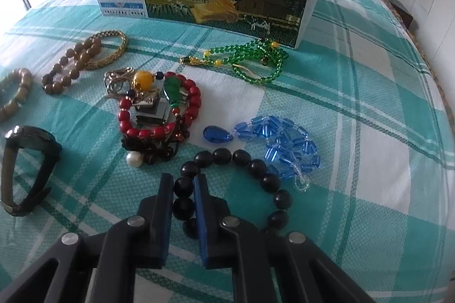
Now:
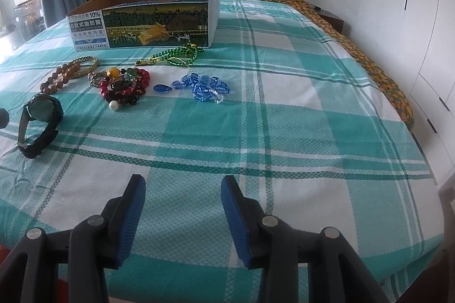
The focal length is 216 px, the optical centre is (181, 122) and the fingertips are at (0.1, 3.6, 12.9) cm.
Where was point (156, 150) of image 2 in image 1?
[186, 267]
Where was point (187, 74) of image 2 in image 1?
[261, 112]
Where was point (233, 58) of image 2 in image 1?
[327, 81]
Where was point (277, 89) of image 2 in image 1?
[373, 168]
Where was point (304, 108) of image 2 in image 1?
[393, 211]
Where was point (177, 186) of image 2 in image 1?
out of view
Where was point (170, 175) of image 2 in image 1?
out of view
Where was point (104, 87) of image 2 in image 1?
[125, 111]
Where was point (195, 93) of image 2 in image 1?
[269, 163]
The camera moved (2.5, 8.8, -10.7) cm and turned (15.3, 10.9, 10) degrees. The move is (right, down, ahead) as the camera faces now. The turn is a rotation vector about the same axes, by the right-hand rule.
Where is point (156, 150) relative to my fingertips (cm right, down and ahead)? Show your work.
In image 1: (186, 267)
Lens distortion: too large to triangulate
Estimated depth ≈ 18.8 cm
Right of the camera = (x - centre x) · depth / focal length = (156 - 181) · 18.8 / 216 = -2.2 cm
Down from the camera = (y - centre y) · depth / focal length = (150 - 122) · 18.8 / 216 = 2.4 cm
Offset = (right, down, depth) - fingertips = (-2.2, 2.4, 18.8) - (0.1, 3.6, 12.9) = (-2.3, -1.2, 5.9) cm
Between the fingers? no
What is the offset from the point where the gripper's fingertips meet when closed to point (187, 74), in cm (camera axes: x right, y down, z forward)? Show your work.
In image 1: (261, 112)
Lens distortion: small
Without the rotation = (261, 112) rotated by (-15.3, -10.9, -10) degrees = (220, 159)
Parallax in y = 159 - 74 = 85 px
Pixels from centre = 159 - 122 = 37 px
Depth = (focal length · move down - pixels from centre · move ahead) / parallax = (216 · 8.8 - 37 · (-10.7)) / 85 = (1900.8 - (-395.9)) / 85 = 2296.7 / 85 = 27.0 cm
Right of the camera = (x - centre x) · depth / focal length = (187 - 181) · 27.0 / 216 = 0.8 cm
Down from the camera = (y - centre y) · depth / focal length = (74 - 122) · 27.0 / 216 = -6.0 cm
Offset = (right, down, depth) - fingertips = (0.8, -6.0, 27.0) - (0.1, 3.6, 12.9) = (0.7, -9.6, 14.1) cm
Between the fingers? no
